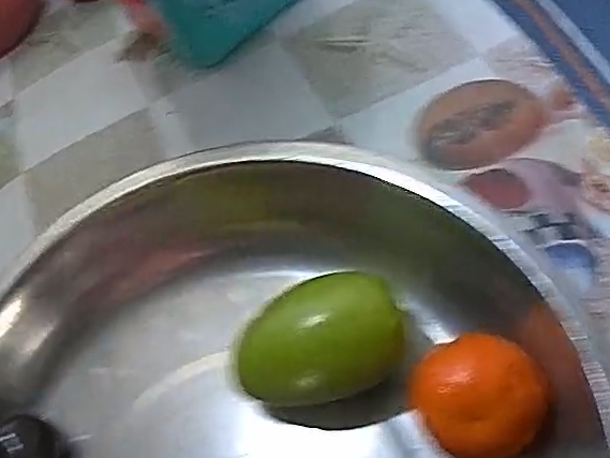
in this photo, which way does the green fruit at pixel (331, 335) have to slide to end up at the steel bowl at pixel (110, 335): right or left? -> left
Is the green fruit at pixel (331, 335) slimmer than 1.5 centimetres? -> no
